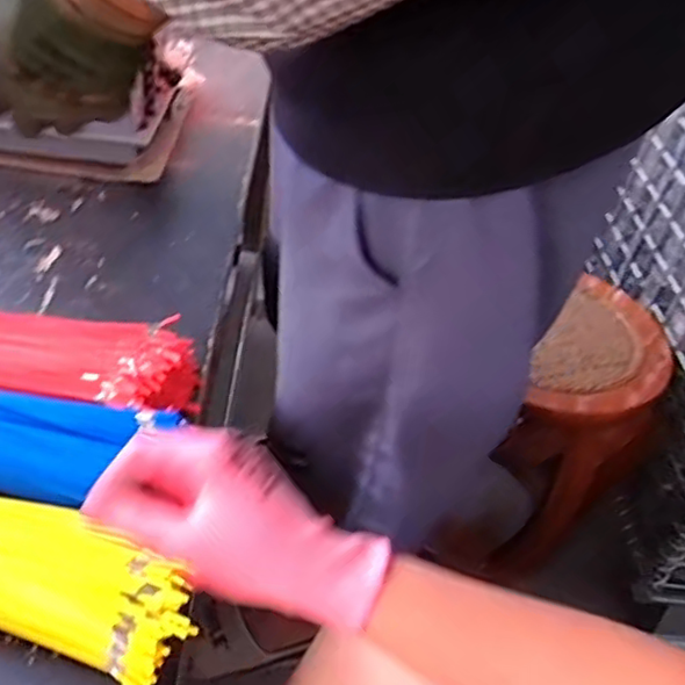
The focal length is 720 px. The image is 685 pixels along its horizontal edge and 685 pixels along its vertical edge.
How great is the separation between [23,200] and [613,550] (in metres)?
0.950

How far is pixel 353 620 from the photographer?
0.337 m

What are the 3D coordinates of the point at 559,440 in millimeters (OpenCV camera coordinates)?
(255, 121, 907)

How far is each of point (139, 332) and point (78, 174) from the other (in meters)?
0.310

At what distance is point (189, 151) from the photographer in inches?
32.82

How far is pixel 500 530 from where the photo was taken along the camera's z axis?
1.086 m

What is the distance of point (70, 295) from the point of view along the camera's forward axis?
2.048 ft

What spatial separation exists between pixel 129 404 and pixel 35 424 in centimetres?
6.4

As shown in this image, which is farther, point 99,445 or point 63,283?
point 63,283

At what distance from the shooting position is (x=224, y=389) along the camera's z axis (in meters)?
1.095

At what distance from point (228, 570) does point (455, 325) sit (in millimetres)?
225

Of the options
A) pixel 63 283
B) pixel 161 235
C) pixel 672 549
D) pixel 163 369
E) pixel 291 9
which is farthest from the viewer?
pixel 672 549

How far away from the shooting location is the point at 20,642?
1.276ft

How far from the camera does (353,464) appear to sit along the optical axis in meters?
0.579

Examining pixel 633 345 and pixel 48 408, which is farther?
pixel 633 345

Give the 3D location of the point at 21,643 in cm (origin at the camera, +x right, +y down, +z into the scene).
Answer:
(-18.7, 17.5, 39.0)

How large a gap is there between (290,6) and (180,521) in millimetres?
239

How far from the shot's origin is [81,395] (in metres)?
0.492

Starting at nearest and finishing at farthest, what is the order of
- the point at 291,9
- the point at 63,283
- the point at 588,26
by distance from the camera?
the point at 291,9 < the point at 588,26 < the point at 63,283

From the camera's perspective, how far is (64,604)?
38.2 cm

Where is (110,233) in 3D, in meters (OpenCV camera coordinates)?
(-0.229, -0.106, 0.697)

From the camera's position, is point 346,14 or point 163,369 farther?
point 163,369

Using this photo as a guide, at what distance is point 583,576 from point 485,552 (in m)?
0.153
